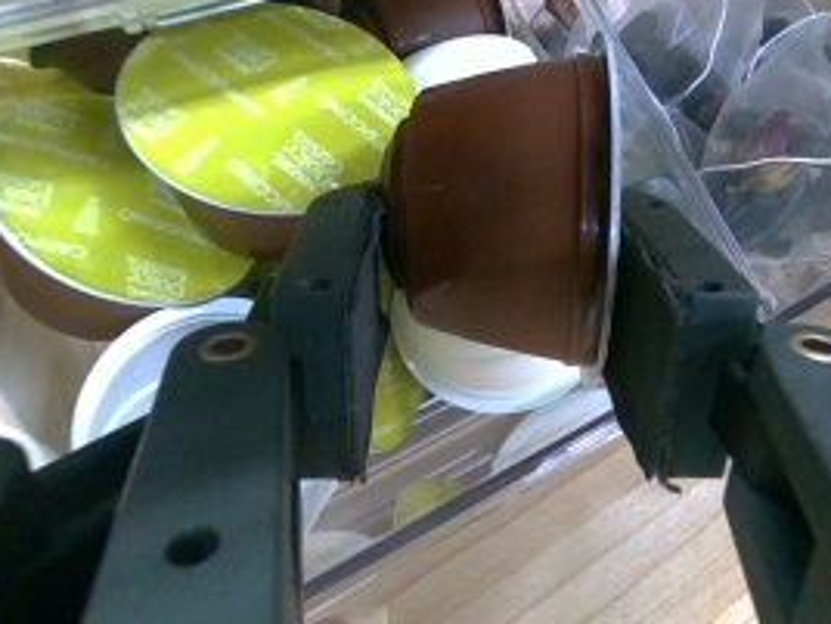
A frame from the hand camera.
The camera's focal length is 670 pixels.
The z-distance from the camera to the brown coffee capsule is 92 millimetres.
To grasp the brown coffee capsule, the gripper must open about 32 millimetres.
